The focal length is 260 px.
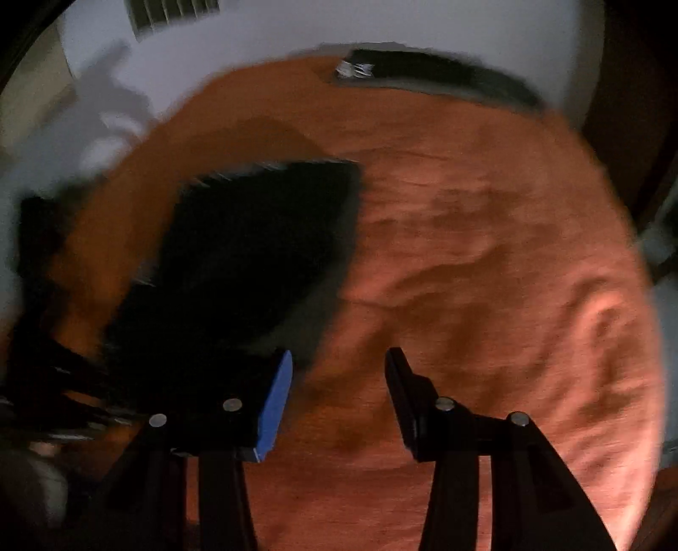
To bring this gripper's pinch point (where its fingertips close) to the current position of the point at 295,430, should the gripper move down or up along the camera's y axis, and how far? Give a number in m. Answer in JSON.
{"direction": "down", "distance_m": 0.082}

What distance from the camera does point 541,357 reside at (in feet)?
0.580

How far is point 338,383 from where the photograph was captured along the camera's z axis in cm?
20.2

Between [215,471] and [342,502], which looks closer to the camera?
[215,471]

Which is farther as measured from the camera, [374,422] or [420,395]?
[374,422]

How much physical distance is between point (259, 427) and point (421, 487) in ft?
0.519

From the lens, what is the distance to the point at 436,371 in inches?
7.60

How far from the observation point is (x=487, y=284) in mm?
222

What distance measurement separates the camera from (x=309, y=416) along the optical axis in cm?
19.1

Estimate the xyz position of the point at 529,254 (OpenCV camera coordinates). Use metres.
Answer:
(0.211, -0.032, 0.229)

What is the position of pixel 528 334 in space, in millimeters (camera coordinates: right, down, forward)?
(176, 46, 190)

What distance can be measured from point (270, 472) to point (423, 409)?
16.5 centimetres

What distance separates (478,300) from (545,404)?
0.396 feet

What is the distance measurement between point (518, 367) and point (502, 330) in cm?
3.8

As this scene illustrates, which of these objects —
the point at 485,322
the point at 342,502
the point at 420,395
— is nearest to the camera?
the point at 420,395

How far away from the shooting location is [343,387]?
0.656 ft

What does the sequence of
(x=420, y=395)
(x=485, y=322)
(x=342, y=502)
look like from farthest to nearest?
(x=485, y=322)
(x=342, y=502)
(x=420, y=395)

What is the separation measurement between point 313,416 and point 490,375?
0.150 m

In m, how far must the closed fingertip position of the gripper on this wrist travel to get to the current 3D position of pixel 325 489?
0.125

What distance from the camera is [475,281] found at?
225mm

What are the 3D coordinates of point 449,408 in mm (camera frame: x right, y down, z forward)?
(37, 42, 74)

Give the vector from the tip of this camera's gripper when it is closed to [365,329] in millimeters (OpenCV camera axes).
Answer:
(22, 2, 89)

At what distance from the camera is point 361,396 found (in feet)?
0.637

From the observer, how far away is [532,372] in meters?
0.172

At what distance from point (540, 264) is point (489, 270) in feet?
0.242

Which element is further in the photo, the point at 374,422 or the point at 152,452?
the point at 374,422

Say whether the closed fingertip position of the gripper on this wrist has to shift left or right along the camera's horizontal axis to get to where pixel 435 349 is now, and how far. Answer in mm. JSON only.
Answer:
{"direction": "right", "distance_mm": 81}
